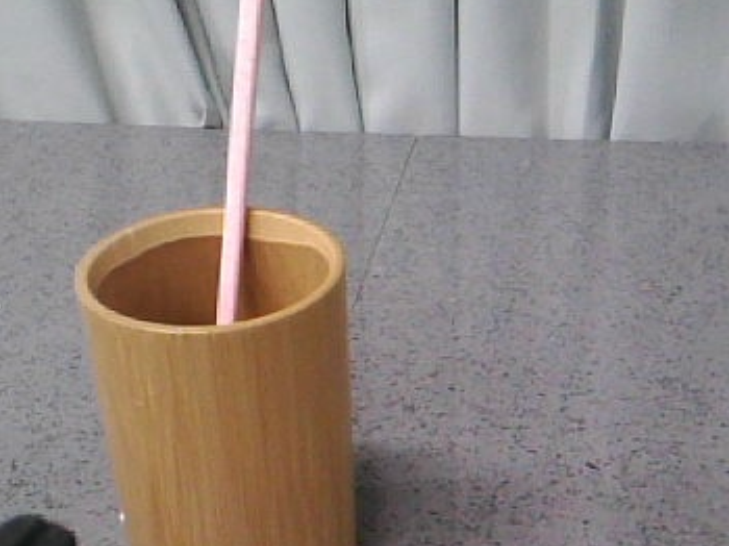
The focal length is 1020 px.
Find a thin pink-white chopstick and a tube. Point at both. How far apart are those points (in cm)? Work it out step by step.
Thin pink-white chopstick: pixel (240, 115), depth ≈ 32.4 cm
Tube: pixel (228, 451), depth ≈ 30.0 cm
Gap across the image ≈ 10.2 cm
Depth gap = 32.4 - 30.0 = 2.4 cm
Total distance = √(gap across the image² + depth gap²) = √(10.2² + 2.4²) = 10.5 cm
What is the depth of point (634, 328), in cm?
51.6
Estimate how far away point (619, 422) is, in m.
0.451
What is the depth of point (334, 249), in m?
0.320
